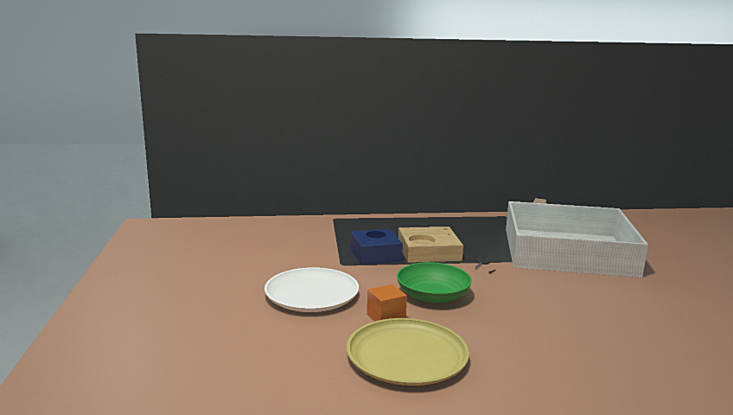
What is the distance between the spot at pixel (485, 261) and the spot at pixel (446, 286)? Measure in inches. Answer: 5 inches
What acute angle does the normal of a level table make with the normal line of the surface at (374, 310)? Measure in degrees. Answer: 90°
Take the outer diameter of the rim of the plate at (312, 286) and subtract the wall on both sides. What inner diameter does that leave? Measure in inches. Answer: 5 inches
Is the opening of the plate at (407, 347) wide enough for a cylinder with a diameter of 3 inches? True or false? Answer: True
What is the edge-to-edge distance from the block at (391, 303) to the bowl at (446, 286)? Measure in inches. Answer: 1 inch
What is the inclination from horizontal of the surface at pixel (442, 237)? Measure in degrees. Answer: 0°
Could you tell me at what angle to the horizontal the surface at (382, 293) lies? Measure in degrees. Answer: 1°
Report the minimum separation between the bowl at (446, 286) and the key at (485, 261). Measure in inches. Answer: 3 inches
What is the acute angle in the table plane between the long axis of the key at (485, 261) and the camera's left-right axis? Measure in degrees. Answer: 61°
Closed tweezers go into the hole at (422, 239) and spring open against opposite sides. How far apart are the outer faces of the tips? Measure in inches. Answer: 2 inches
